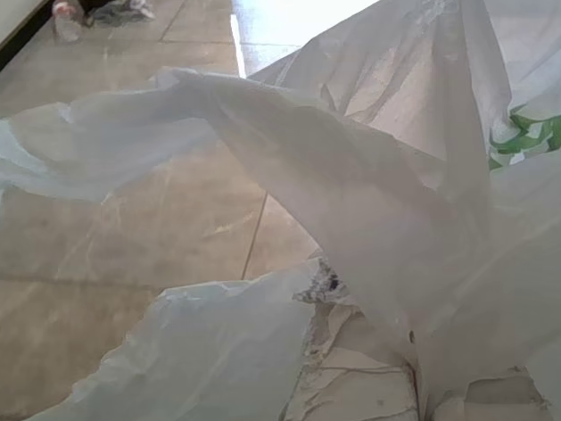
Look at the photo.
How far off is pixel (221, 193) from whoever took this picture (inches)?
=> 45.4
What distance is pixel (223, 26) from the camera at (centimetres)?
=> 166.7
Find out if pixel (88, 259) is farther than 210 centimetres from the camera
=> no
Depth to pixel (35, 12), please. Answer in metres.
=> 1.716
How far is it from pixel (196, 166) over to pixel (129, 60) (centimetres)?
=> 50.9
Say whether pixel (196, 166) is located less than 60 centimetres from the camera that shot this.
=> no
